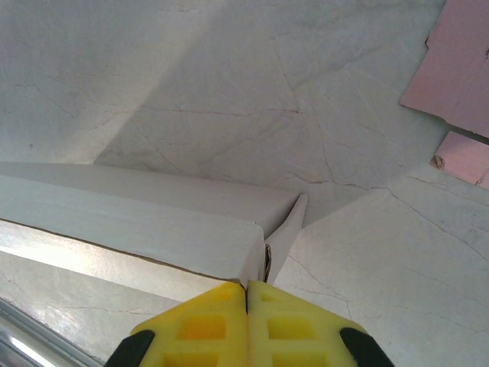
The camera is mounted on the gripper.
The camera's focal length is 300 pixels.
If the camera had to face the box at (169,236) squarely, which way would it rotate, right or left?
Left
If the gripper was sweeping rightward in the camera view to line up with the pink cardboard blank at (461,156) and stopped now, which describes its error, overshot or stopped short?
Stopped short
On which side of the pink cardboard blank, right or left as the camera sees it, should a brace go so it doesn't tip when the gripper pulls it sideways?
Left
Would rotating the camera to the right push the box at (169,236) further from the centre of view?
Yes
